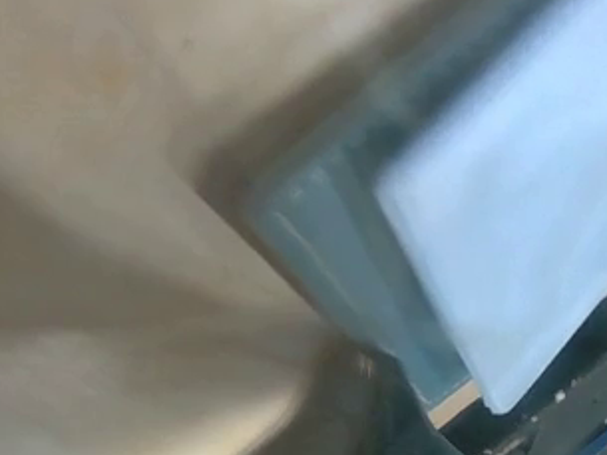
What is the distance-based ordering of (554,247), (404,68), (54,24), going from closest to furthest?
(54,24) < (404,68) < (554,247)

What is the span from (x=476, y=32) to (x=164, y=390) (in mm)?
64

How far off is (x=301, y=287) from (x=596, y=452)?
202mm

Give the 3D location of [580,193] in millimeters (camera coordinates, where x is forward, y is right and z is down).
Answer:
(130, 43, -5)

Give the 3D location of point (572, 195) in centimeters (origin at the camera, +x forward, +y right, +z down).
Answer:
(12.9, 4.1, -0.5)

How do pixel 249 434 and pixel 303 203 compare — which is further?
pixel 249 434

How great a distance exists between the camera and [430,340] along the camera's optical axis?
5.58 inches

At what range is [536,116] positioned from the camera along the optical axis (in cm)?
10.8

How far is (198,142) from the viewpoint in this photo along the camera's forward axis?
0.091m

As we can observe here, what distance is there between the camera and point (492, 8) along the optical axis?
0.099 meters

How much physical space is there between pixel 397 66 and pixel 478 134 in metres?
0.014

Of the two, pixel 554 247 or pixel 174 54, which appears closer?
pixel 174 54

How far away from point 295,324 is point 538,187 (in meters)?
0.041

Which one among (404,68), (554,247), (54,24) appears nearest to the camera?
(54,24)

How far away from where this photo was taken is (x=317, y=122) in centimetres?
9.9

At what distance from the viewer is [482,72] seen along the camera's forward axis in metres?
0.099

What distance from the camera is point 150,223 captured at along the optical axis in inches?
3.77

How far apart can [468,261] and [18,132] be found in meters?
0.069

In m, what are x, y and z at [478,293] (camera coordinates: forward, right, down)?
(0.133, 0.028, 0.010)

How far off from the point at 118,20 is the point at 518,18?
0.047 meters

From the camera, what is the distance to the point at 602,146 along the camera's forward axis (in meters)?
0.123

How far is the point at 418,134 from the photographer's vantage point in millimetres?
102

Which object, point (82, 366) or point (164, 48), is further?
point (82, 366)
